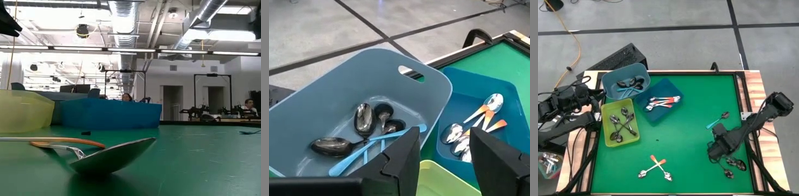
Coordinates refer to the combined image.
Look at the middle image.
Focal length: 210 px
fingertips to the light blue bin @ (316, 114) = 28 cm.
